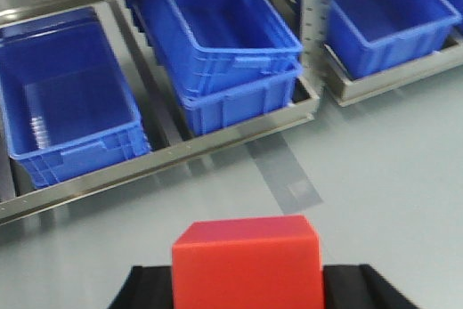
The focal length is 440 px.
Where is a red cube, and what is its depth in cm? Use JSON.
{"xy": [247, 274], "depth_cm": 10.6}
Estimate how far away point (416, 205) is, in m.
1.293
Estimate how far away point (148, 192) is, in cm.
138.8
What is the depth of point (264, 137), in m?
1.499
